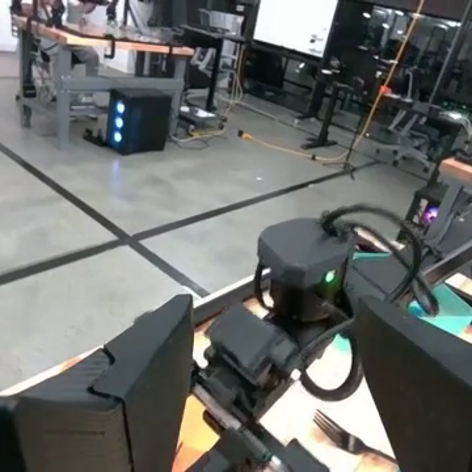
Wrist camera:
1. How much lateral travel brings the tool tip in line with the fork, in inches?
Right by 5 inches.
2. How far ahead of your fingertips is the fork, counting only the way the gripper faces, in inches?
About 11 inches.
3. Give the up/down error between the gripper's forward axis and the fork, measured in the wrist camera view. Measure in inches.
Down by 13 inches.
